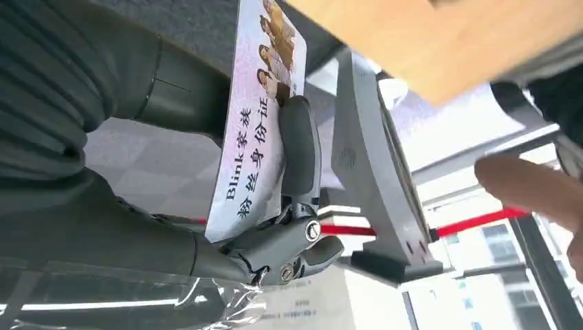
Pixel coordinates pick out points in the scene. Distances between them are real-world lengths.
Operator: I'm wondering how far the spot at column 202, row 199 is from the spot at column 157, row 209. Round it. Tell me briefly.
Robot: Just about 0.5 m.
Operator: Measure the straight-line distance from the spot at column 383, row 236 to the spot at column 502, row 226. Round it. Tell me briefly.
Robot: Straight line: 2.9 m.
Operator: hey which is further back, the spot at column 342, row 159 or the spot at column 451, row 161
Answer in a sentence.
Robot: The spot at column 451, row 161 is the farther one.
Operator: Between the spot at column 342, row 159 and the spot at column 333, row 300, how far is it? Round it. Tell me briefly.
Robot: Roughly 2.3 m in a straight line.
